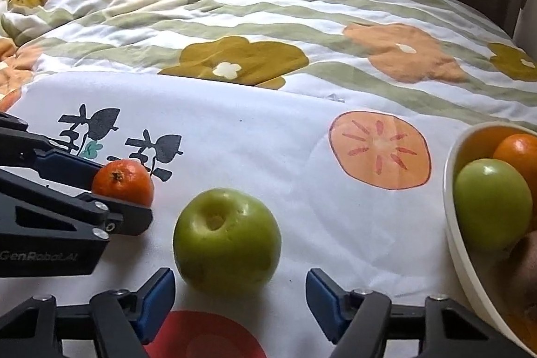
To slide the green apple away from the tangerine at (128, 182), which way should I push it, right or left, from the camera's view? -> Right.
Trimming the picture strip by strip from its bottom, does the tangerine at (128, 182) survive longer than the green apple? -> Yes.
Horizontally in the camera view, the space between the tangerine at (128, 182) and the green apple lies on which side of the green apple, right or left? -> Left.
